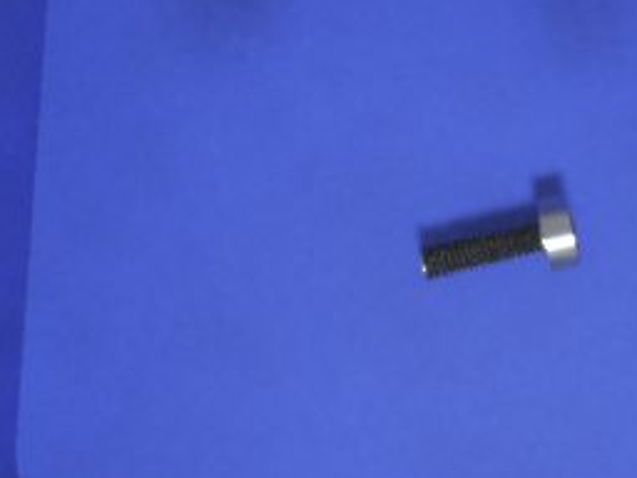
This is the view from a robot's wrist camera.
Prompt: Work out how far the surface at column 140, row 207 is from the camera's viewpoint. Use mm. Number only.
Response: 314

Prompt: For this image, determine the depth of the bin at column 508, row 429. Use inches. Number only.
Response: 12.1

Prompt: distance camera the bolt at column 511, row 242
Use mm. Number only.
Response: 288

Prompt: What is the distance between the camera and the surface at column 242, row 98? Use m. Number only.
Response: 0.306

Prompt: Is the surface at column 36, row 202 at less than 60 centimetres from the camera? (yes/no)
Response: Yes

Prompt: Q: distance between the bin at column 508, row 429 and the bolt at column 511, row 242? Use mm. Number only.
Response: 53

